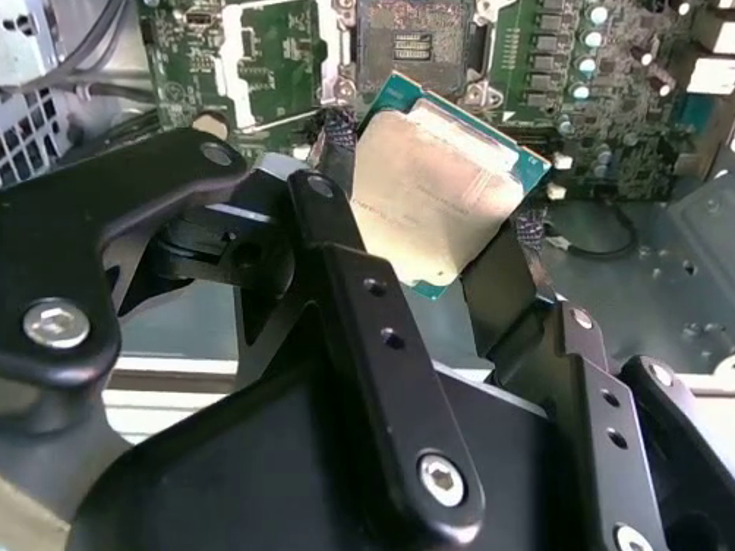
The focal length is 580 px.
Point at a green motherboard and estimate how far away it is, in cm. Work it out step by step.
Pixel: (538, 8)
Edge pixels: (147, 43), (690, 43)
Size in the image = 690 − 147 = 543 px
True size ≈ 28.4 cm
Distance = focal length × true size ÷ size in the image = 580 × 28.4 ÷ 543 = 30.3 cm
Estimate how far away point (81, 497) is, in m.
0.057
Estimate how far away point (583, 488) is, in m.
0.073
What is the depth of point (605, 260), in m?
0.312
